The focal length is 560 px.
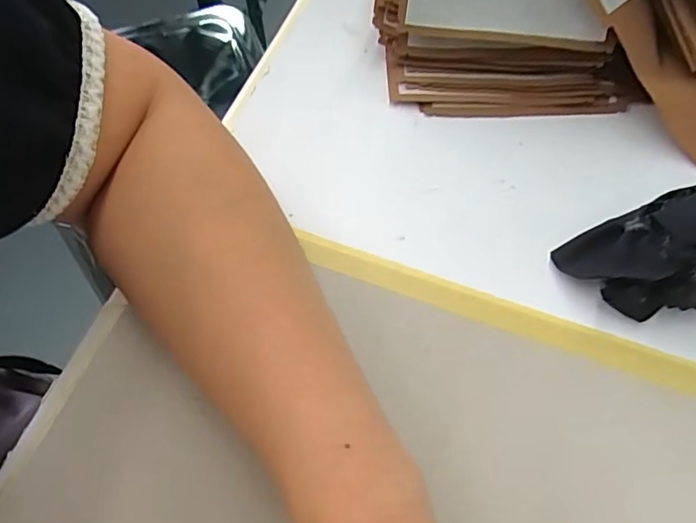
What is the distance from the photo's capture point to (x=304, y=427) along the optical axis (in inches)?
7.58

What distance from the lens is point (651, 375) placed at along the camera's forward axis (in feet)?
0.858

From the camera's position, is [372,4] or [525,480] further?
[372,4]

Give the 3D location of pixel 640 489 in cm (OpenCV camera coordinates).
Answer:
(12.2, 9.5, 23.9)

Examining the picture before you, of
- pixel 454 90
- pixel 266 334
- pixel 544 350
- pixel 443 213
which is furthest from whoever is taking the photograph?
pixel 454 90

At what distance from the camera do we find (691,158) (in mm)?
337

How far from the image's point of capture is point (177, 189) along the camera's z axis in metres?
0.225

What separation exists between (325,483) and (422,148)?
0.203 m

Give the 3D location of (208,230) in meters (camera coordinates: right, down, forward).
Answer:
(-0.055, -0.012, 0.219)

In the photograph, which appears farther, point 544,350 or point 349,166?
point 349,166

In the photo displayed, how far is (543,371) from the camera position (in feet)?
0.850

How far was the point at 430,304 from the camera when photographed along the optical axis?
276 mm

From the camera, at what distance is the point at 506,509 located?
0.230 m

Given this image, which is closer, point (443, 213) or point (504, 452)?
point (504, 452)

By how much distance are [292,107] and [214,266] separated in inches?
6.13

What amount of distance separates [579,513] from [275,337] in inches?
5.72

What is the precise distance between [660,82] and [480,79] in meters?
0.097

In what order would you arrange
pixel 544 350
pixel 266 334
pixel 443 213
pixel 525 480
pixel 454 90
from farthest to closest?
pixel 454 90 → pixel 443 213 → pixel 544 350 → pixel 525 480 → pixel 266 334

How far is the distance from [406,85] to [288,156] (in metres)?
0.088

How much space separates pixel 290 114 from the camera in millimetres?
333

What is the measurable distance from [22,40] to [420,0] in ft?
0.738

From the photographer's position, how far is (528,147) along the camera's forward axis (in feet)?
1.093

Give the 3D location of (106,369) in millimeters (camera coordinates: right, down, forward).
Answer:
(-110, 49, 250)
